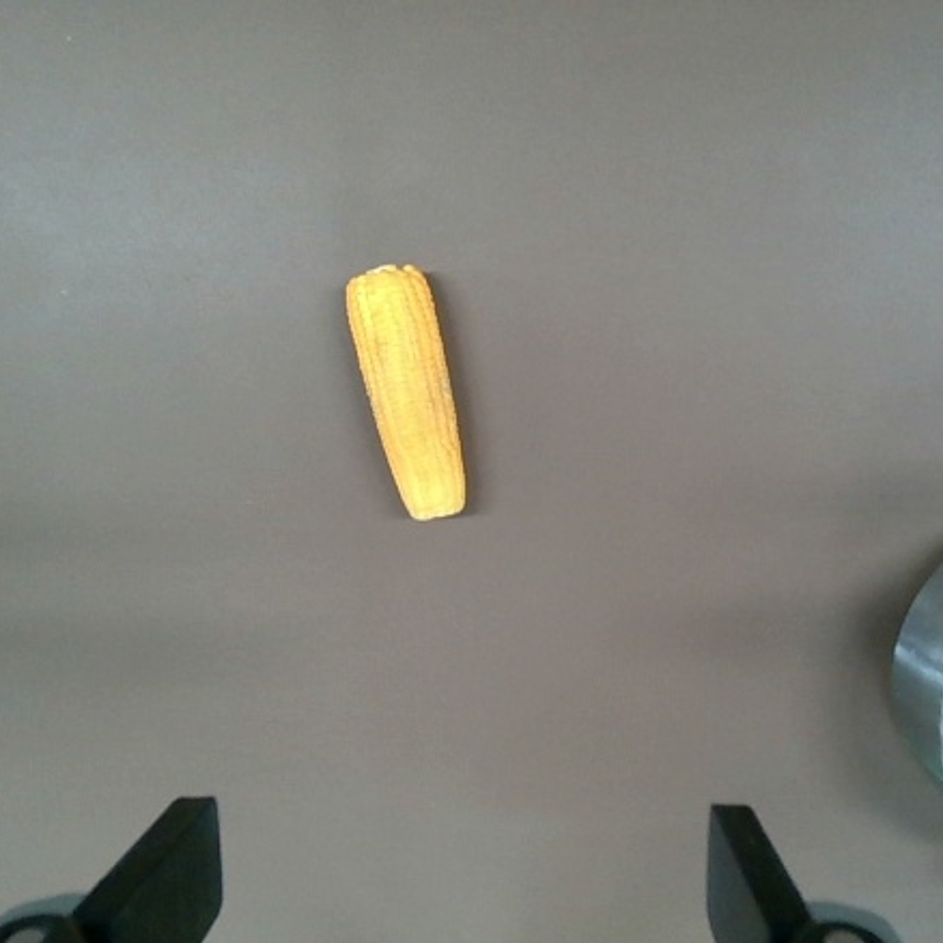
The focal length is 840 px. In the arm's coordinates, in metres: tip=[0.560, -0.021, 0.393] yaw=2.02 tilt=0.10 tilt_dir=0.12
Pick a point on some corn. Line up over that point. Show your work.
Corn: pixel (395, 324)
Where the gripper would land: (522, 487)
Offset right in the picture ≈ -0.073 m
Offset up in the picture ≈ 0.105 m
Picture right, in the arm's axes = (cos(yaw), sin(yaw)) = (cos(2.02), sin(2.02)) = (-0.434, 0.901)
Picture up, in the arm's axes = (-sin(yaw), cos(yaw)) = (-0.901, -0.434)
Move = offset right * picture right + offset up * picture up = -0.073 * (-0.434, 0.901) + 0.105 * (-0.901, -0.434) = (-0.063, -0.111) m
New position = tip + move = (0.560, -0.021) + (-0.063, -0.111) = (0.497, -0.132) m
Length of the move = sqrt((-0.063)^2 + (-0.111)^2) = 0.128 m
Already lined up (within 0.02 m)? 0.128 >= 0.02, so no
